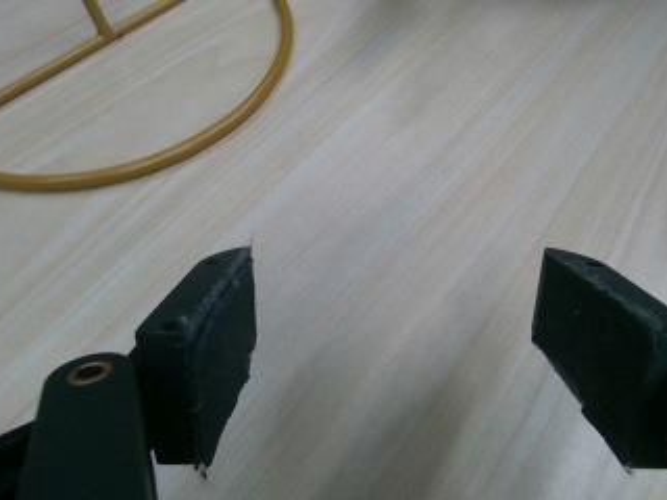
Camera distance of the point at [547, 311]? Reply in plain English. The camera sees the point at [547, 311] at a depth of 9.4 cm.
Estimate the camera's range to the point at [274, 205]. Reply in plain English. In this image, the depth of the point at [274, 205] is roughly 15.7 cm.
Does the point at [451, 311] lie beyond 8 cm of the camera? Answer yes or no. yes
Under 24 cm from the camera, the point at [9, 323]? Answer yes or no. yes
